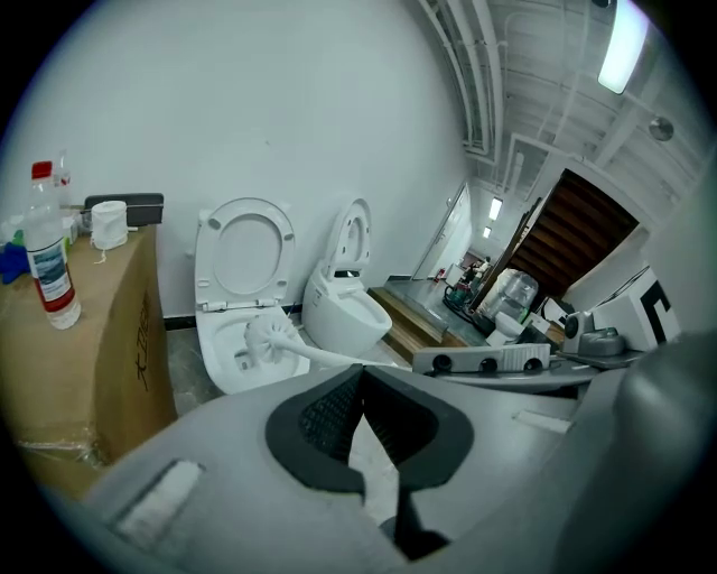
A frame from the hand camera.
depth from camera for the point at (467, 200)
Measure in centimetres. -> 304 cm or so.
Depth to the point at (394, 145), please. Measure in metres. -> Looks like 1.06 m.
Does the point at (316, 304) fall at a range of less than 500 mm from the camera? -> No.
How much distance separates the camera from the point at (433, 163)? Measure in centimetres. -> The depth is 153 cm.
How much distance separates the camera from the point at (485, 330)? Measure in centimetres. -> Looks like 214 cm.
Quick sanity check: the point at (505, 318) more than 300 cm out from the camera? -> No.
